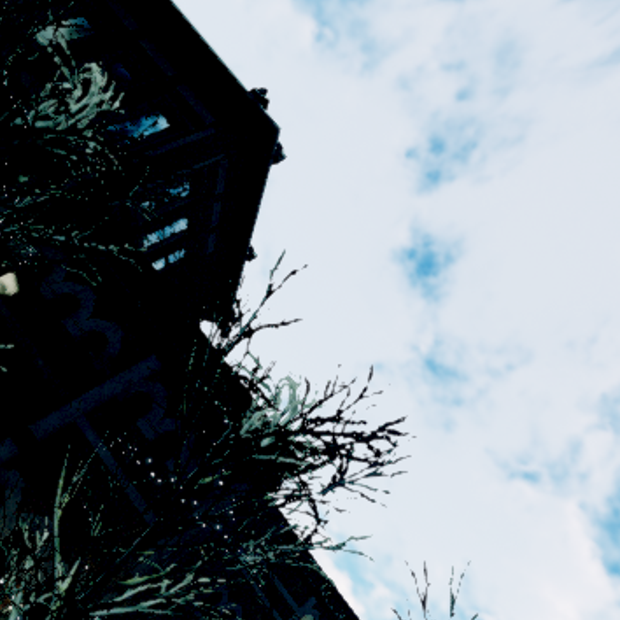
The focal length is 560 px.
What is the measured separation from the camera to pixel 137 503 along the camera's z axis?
33.9 ft

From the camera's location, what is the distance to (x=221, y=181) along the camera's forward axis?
50.6 feet

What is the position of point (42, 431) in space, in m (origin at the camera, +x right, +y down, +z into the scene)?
(-4.71, 2.20, 10.48)

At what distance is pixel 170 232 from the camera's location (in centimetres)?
1622

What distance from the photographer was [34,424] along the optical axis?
10504 millimetres

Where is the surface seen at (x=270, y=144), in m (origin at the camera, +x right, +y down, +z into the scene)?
(-0.90, -4.06, 14.19)

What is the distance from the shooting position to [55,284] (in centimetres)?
1189

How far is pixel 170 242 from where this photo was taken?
16.7m

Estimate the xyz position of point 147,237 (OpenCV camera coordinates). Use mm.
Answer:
(-4263, -1919, 15684)

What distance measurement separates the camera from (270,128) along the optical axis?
45.3 feet

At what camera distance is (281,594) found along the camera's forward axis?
83.0ft

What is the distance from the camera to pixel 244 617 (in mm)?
24600
